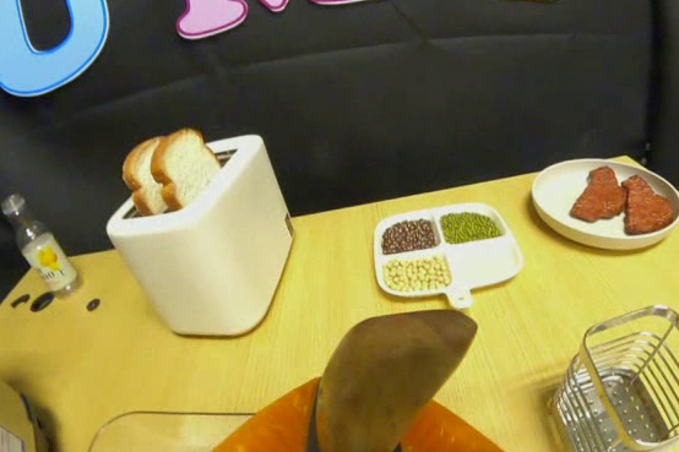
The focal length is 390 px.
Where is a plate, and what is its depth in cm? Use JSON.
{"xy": [481, 260], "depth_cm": 40.1}
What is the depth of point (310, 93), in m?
0.58
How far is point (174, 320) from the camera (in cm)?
37.1
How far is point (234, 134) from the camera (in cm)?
59.6
